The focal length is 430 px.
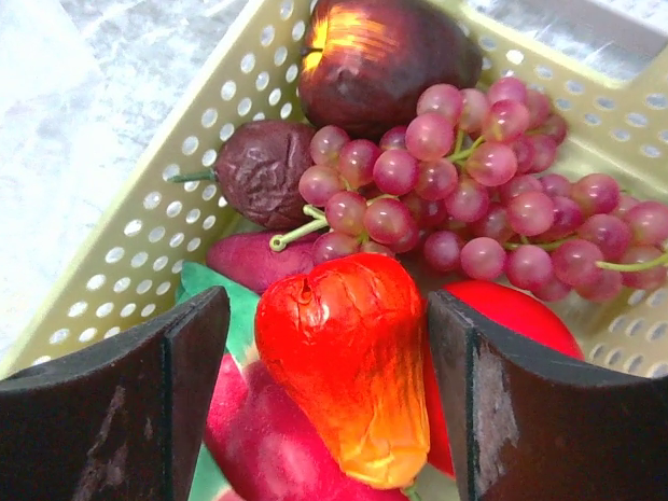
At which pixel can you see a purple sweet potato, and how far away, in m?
(254, 261), 0.197 m

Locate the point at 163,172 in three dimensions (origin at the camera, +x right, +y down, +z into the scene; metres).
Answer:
(-0.074, -0.034, 0.184)

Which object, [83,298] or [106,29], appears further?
[106,29]

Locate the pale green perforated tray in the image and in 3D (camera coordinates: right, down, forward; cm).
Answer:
(130,236), at (-9.1, -0.6, 19.0)

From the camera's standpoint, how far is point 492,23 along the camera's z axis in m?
0.180

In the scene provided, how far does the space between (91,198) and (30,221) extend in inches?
1.92

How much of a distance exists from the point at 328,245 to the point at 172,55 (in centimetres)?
19.6

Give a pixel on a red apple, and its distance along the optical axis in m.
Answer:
(518, 318), 0.149 m

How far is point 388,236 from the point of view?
0.543ft

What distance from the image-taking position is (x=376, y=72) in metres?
0.169

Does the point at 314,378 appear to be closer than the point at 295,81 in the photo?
Yes

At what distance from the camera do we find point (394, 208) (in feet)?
0.538

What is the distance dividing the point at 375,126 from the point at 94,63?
228 millimetres

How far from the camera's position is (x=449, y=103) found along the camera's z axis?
164 millimetres

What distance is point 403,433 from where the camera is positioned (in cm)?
12.8

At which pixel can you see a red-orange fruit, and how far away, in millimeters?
(346, 366), 122 millimeters

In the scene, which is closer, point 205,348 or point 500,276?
point 205,348

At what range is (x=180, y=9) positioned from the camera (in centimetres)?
28.2

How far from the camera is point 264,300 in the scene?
0.442ft

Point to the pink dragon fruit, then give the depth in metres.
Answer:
(254,442), 0.147 metres

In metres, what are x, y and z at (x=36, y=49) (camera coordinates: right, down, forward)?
(-0.214, -0.145, 0.305)

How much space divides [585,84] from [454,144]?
64 mm
